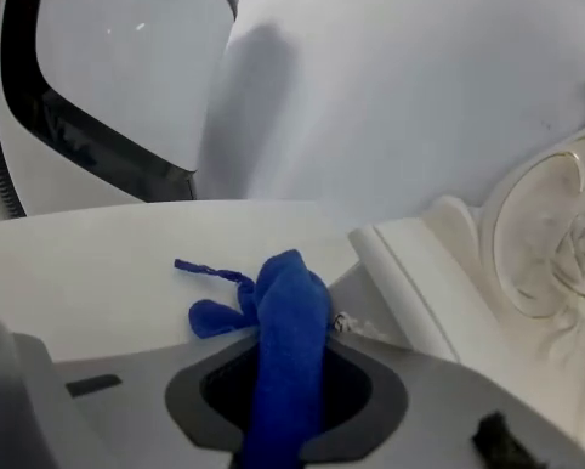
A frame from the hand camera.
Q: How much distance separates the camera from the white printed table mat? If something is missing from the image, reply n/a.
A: n/a
Q: Find the cloth and give the pixel. If something is missing from the image, reply n/a.
A: (278, 351)
